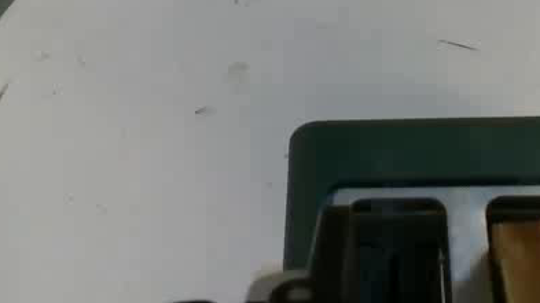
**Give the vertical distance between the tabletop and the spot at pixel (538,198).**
Measured up from the tabletop, the spot at pixel (538,198) is at 16.6 centimeters.

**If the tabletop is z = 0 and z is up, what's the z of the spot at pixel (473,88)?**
Relative to the tabletop, the height of the spot at pixel (473,88) is 0.0 centimeters.

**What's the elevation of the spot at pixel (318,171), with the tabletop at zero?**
Relative to the tabletop, the height of the spot at pixel (318,171) is 16.5 centimeters.

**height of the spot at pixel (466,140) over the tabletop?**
Relative to the tabletop, the height of the spot at pixel (466,140) is 16.8 centimeters.

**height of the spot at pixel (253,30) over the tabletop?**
Measured up from the tabletop, the spot at pixel (253,30) is at 0.0 centimeters.

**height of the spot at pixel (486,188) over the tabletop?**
Relative to the tabletop, the height of the spot at pixel (486,188) is 16.8 centimeters.

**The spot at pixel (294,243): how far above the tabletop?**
The spot at pixel (294,243) is 16.3 centimeters above the tabletop.

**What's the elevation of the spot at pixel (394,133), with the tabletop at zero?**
The spot at pixel (394,133) is 16.7 centimeters above the tabletop.

